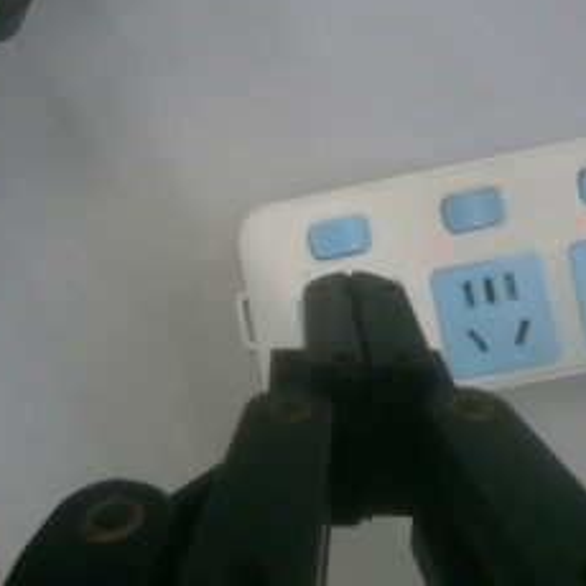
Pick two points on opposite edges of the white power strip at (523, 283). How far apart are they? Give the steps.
Actual span ≈ 6.9 cm
Edges: (497, 156), (543, 378)
Apparent span = √((543 - 497)² + (378 - 156)²) = 227 px
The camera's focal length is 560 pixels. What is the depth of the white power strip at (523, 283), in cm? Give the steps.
Depth = focal length · actual span / apparent span = 560 · 6.9 / 227 = 17.0 cm
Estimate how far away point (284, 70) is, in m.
0.208
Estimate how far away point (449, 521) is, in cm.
6.3
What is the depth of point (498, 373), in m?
0.167
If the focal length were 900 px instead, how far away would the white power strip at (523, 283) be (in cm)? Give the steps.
Depth = focal length · actual span / apparent span = 900 · 6.9 / 227 = 27.4 cm
